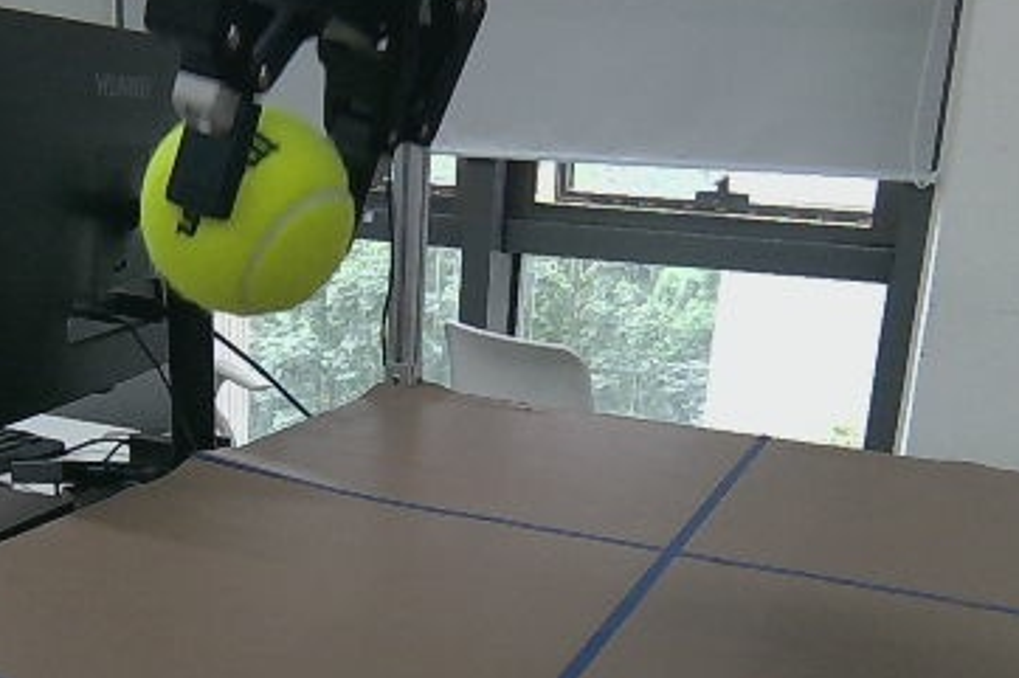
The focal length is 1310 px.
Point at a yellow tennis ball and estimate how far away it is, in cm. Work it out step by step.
Location: (263, 260)
Edge pixels: (146, 237), (349, 191)
Size in the image = sqrt((349 - 146)^2 + (237 - 191)^2) = 208 px
Physical size ≈ 7.2 cm
Depth = focal length * physical size / size in the image = 1310 * 7.2 / 208 = 45.3 cm
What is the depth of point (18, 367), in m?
1.034
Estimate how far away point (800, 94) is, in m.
2.355
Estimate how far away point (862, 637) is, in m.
0.790
